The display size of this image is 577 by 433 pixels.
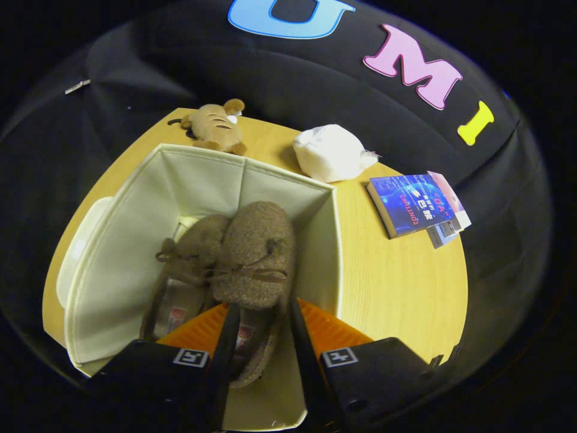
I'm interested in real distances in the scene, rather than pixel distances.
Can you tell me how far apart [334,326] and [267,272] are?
0.269ft

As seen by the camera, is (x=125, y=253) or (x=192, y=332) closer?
(x=192, y=332)

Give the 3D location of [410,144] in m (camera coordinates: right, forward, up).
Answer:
(0.475, 0.607, 0.321)

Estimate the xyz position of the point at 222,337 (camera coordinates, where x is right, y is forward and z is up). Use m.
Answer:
(-0.032, 0.078, -0.071)

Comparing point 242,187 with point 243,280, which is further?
point 242,187

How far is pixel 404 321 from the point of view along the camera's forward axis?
0.314 meters

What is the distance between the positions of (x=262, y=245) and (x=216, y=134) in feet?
1.035

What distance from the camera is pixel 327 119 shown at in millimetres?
566

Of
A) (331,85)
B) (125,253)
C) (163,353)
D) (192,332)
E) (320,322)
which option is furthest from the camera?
(331,85)

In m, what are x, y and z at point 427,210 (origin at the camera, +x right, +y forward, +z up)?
(0.376, 0.436, 0.022)

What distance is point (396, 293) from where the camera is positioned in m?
0.351

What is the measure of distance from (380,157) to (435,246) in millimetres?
425

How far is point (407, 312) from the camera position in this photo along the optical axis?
0.330 meters

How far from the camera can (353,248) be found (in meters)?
0.379

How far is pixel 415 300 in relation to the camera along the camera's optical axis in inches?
13.92

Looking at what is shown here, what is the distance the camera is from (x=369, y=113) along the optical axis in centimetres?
52.5

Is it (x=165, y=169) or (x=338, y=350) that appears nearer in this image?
(x=338, y=350)

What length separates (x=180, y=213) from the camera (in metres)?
0.247

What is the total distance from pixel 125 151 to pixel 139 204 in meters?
0.370

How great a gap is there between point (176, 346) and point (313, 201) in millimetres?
187

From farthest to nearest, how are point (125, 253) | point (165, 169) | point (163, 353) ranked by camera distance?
point (165, 169), point (125, 253), point (163, 353)

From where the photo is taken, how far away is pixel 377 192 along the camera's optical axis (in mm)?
451

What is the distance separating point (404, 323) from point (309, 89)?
2.398 ft
